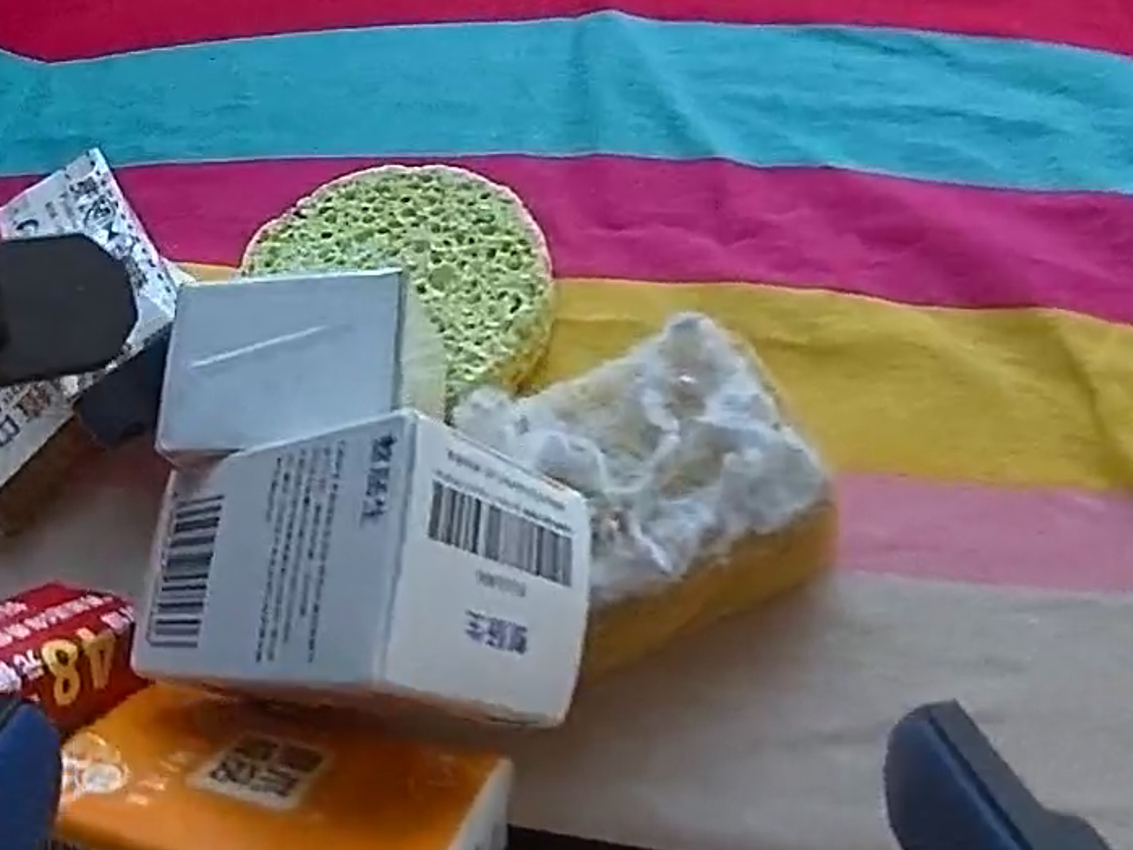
5 cm: is the white barcode box at pixel 384,561 wider than that? (yes/no)
No.

What distance separates the white barcode box at pixel 384,561 from the camera, in cm? Round it. Reply in plain English.
About 13 cm from the camera.

